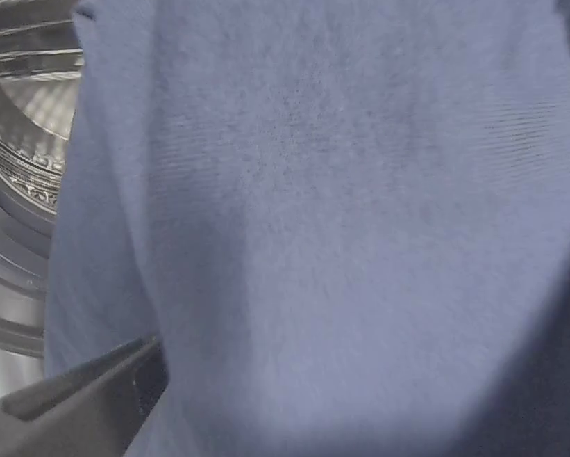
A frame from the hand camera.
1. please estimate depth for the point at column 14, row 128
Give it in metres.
0.412 metres
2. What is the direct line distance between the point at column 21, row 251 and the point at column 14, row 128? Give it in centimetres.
28.5 centimetres
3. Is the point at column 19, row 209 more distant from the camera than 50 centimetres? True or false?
false
